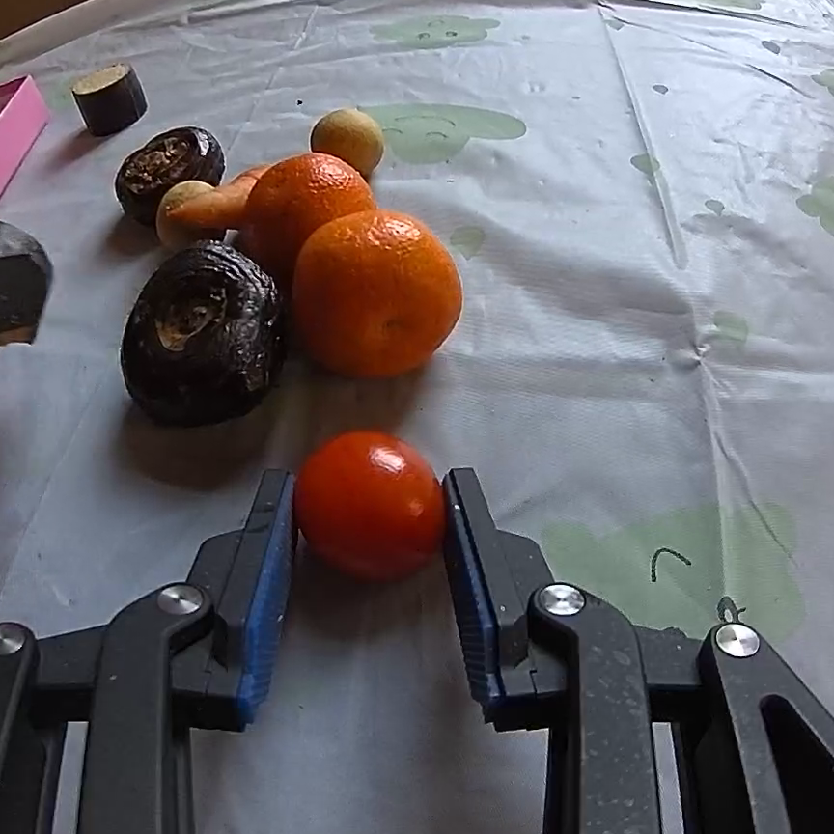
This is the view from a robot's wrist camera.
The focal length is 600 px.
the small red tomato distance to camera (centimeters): 10.6
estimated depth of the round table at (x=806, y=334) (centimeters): 13.7
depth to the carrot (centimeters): 16.9
